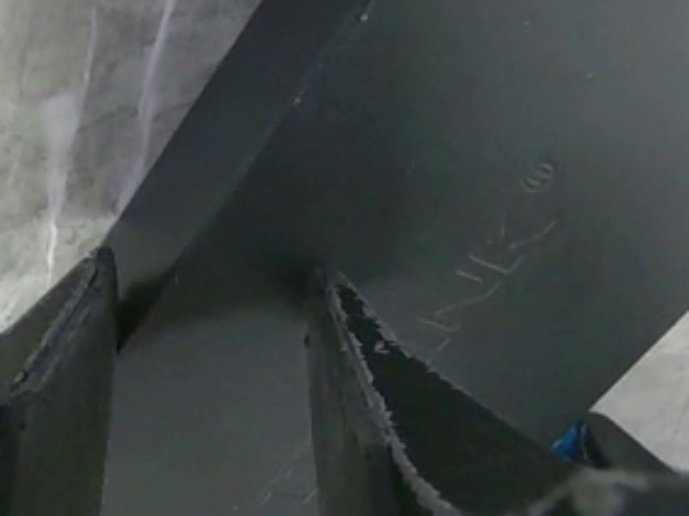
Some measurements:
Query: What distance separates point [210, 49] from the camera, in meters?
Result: roughly 0.15m
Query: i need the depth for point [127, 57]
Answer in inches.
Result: roughly 6in
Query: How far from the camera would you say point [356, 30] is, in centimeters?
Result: roughly 13cm
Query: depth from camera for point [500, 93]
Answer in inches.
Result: roughly 5in
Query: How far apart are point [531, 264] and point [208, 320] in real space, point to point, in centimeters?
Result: roughly 5cm
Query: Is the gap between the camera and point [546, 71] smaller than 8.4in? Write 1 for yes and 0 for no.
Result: 1
